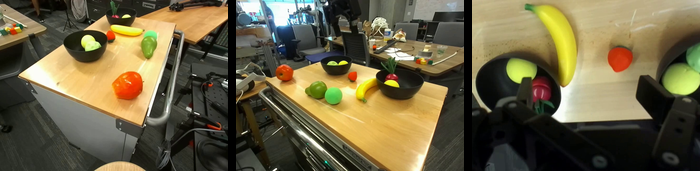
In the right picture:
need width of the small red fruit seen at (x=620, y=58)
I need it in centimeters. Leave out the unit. 4.4
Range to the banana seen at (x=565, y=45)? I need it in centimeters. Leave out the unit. 33.3
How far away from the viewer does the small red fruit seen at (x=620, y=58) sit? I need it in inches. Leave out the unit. 13.0
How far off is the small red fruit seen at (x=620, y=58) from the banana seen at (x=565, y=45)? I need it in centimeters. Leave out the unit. 9.7
